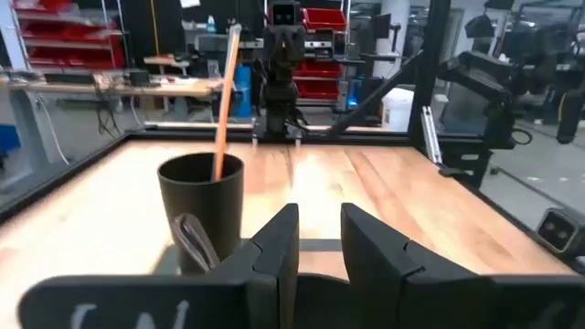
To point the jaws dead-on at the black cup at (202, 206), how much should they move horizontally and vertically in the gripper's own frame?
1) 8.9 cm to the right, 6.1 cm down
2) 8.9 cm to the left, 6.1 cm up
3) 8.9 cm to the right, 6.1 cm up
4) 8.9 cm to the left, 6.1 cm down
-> 4
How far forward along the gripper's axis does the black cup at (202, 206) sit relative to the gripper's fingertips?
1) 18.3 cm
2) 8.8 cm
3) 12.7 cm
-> 3
